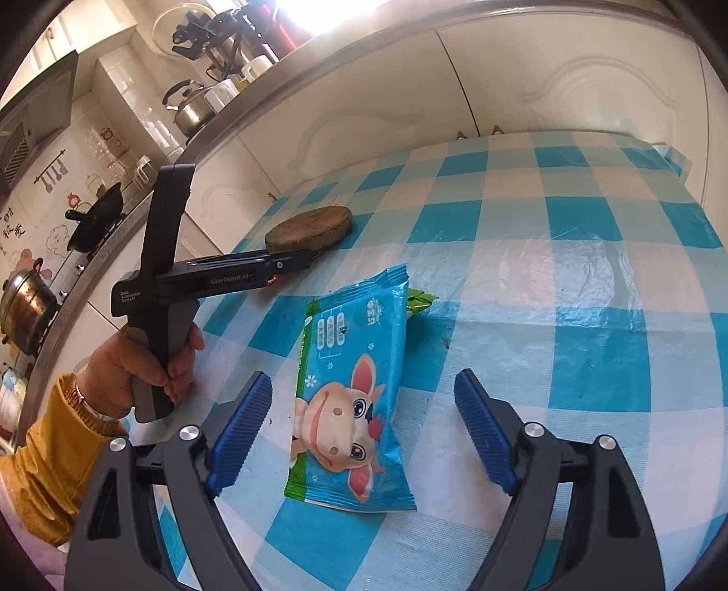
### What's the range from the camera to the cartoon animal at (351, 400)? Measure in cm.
12.3 cm

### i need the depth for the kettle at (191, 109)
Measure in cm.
63.4 cm

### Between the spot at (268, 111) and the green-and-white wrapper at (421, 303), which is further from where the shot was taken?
the spot at (268, 111)

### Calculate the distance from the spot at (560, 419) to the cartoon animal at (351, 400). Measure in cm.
9.6 cm

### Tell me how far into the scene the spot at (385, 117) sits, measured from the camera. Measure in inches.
13.4 in

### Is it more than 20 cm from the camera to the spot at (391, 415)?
no

